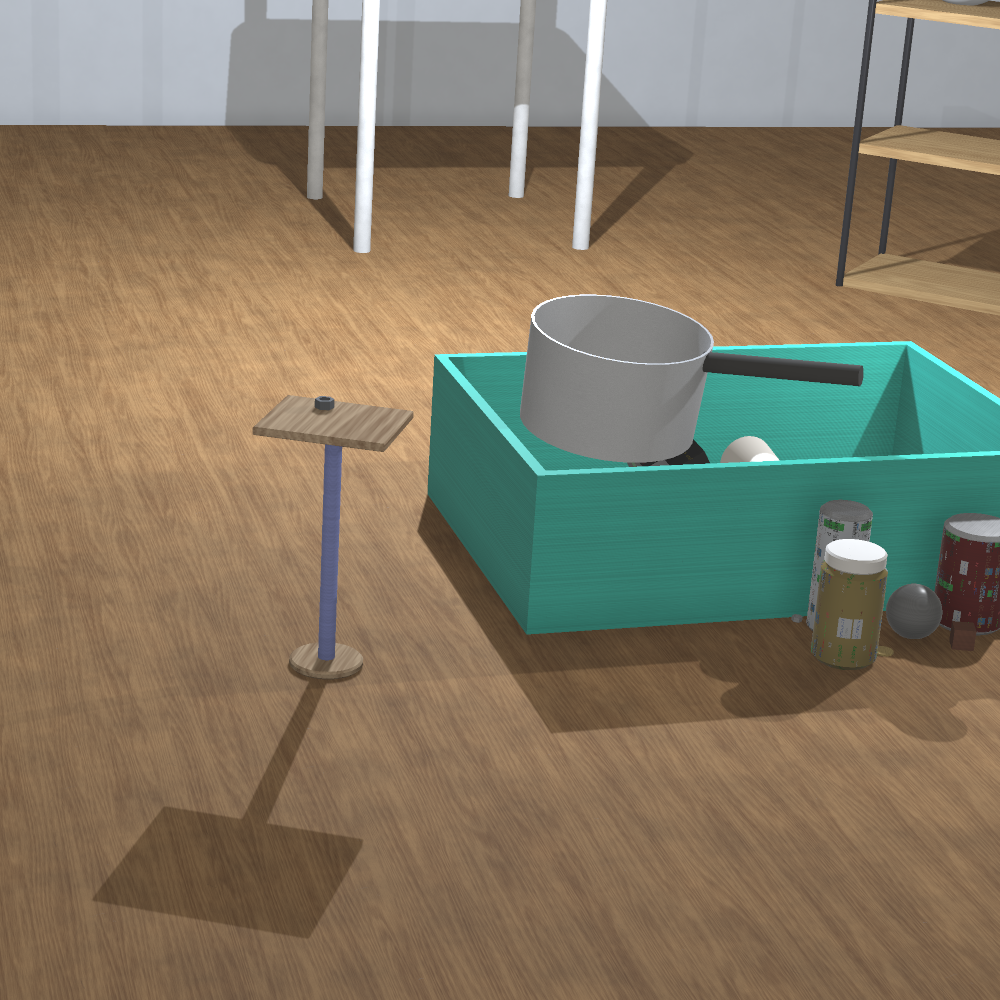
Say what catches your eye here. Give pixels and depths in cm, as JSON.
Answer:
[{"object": "block", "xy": [962, 636], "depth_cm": 220.0}, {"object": "can", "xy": [970, 572], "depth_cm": 221.5}]

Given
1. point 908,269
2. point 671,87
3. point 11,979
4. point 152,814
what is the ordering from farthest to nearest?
point 671,87 → point 908,269 → point 152,814 → point 11,979

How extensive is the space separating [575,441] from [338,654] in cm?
38.9

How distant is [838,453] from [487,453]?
1.862 ft

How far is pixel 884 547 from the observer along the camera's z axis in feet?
7.415

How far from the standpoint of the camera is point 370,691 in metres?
2.035

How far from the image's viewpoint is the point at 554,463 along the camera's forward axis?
255.3cm

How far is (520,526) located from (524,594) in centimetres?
6.8

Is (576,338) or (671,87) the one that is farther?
(671,87)

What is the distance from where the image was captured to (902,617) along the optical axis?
7.206ft

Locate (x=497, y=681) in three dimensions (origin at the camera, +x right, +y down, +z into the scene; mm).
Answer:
(-2, 173, 2072)

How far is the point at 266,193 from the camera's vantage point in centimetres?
392.2

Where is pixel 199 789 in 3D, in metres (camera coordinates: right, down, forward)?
(-0.254, 0.245, 1.839)

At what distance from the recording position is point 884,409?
8.703ft

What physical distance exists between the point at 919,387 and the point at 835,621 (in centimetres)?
56.9

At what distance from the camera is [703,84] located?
15.544 feet

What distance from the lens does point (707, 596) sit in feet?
7.287

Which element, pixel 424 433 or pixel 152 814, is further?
pixel 424 433
